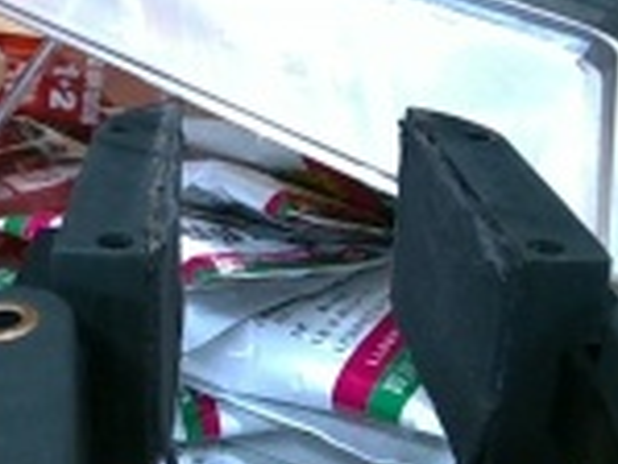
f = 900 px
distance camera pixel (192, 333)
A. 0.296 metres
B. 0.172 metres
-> B
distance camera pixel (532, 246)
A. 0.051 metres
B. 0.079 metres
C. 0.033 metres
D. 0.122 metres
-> B
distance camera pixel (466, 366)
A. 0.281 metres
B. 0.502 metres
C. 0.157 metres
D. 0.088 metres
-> D
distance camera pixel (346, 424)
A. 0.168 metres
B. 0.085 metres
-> A
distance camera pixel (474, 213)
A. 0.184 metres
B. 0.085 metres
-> B
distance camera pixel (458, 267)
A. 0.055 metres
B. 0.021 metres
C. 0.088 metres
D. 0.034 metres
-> C
